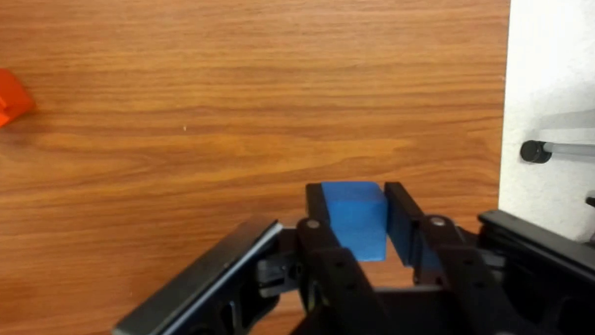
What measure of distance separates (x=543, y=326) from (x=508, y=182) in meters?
1.209

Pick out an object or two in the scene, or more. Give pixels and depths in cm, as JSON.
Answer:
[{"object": "blue cube", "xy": [357, 226], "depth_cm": 15.9}]

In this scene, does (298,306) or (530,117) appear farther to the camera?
(530,117)

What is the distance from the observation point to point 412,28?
26.5 cm

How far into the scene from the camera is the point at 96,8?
9.75 inches

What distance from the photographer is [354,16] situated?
0.261 m

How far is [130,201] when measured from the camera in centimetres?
27.4

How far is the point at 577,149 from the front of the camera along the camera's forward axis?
1.049 meters

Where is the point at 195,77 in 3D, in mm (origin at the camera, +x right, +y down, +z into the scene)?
(-74, -65, 261)

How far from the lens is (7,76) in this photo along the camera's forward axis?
9.54 inches

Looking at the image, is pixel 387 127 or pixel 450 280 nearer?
pixel 450 280

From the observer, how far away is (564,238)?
114mm

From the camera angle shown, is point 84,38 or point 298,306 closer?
point 84,38

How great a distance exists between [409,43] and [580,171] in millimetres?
1220

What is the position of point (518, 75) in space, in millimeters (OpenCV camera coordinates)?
(665, -278, 1088)

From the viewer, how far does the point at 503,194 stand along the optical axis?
116.1 centimetres

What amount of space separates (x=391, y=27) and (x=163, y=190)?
0.209 meters

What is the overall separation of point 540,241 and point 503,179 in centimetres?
119.0
